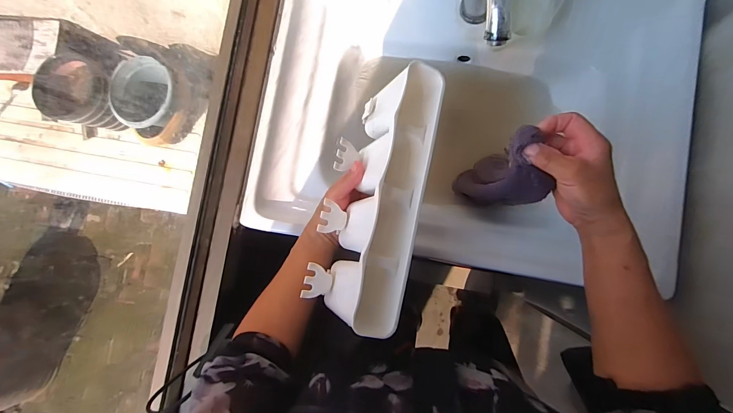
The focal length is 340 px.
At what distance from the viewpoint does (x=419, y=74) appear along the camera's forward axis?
1.402 ft

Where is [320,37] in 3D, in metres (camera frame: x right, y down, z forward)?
(-0.077, -0.283, 0.577)

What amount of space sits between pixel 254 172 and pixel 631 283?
1.577 ft

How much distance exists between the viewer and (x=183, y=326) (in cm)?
49.0

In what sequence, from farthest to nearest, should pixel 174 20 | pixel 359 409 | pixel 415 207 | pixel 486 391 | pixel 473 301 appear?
pixel 473 301 > pixel 174 20 > pixel 415 207 > pixel 486 391 > pixel 359 409

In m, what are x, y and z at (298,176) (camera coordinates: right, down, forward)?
(-0.111, -0.048, 0.561)

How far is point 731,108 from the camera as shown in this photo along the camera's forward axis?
0.444m

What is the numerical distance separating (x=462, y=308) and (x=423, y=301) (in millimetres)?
156

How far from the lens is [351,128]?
612 mm

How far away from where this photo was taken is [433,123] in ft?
1.336

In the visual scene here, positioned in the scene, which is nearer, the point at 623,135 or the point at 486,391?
the point at 486,391

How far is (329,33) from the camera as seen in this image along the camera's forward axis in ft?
1.913

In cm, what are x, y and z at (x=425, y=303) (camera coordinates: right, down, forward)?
(22.0, 36.1, 129.1)

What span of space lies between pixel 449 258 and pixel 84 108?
3.876 ft

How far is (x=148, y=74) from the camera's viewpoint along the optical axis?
40.35 inches

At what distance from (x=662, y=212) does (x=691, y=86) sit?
17.8cm

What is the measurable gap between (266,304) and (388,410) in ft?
0.608

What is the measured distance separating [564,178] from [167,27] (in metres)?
1.105

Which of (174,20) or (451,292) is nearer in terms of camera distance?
(174,20)

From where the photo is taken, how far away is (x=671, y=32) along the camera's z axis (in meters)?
0.499

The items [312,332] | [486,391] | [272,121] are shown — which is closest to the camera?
[486,391]

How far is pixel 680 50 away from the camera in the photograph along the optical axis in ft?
1.597

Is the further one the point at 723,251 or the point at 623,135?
the point at 623,135
